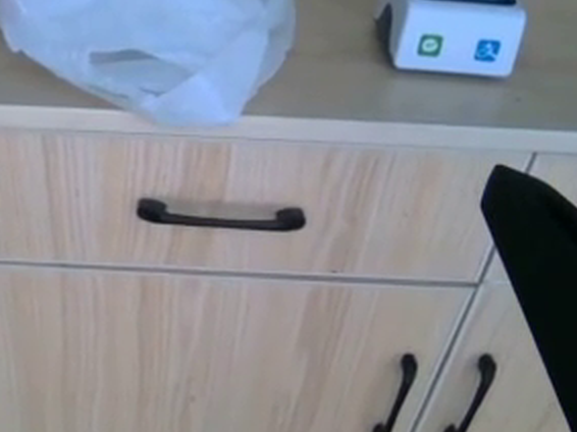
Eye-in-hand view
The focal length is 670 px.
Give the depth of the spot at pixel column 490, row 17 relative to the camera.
roughly 0.546 meters

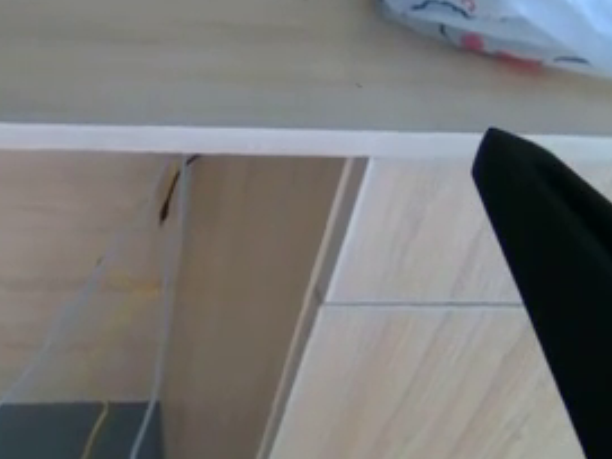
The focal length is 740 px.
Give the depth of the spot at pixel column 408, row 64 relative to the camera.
roughly 0.530 meters

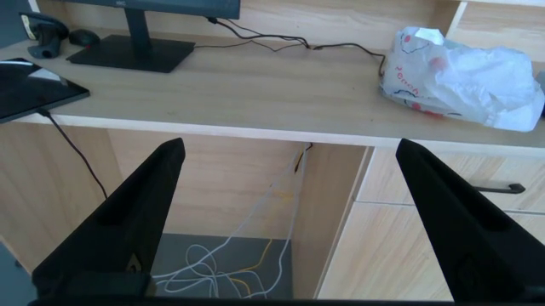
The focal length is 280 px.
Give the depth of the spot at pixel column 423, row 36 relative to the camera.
roughly 0.482 meters

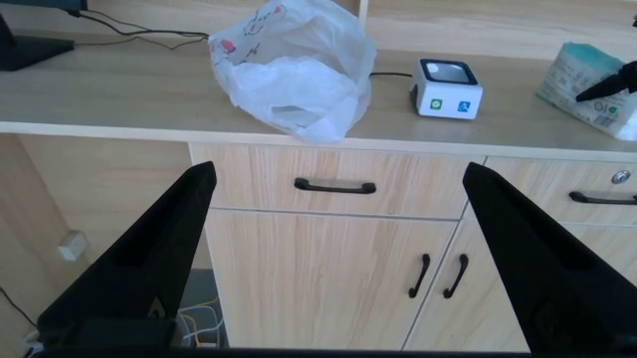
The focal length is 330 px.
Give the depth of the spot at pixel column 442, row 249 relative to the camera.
roughly 0.627 meters

